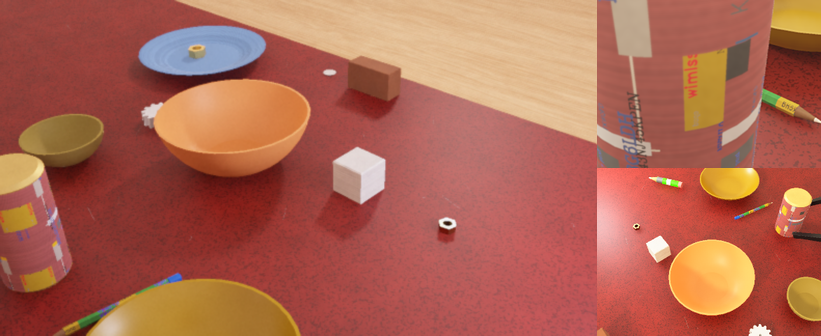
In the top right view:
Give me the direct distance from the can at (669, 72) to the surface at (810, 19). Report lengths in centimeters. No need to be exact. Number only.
29
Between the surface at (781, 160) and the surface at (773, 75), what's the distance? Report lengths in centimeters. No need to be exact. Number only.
9
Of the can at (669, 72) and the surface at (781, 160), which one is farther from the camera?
surface at (781, 160)
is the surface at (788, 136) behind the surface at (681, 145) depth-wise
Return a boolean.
True
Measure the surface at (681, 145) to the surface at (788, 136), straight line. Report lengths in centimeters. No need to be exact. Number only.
12
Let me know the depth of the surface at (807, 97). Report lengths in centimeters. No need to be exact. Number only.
24
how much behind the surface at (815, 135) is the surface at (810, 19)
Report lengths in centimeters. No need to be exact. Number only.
14
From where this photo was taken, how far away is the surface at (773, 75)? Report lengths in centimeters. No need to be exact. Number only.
26
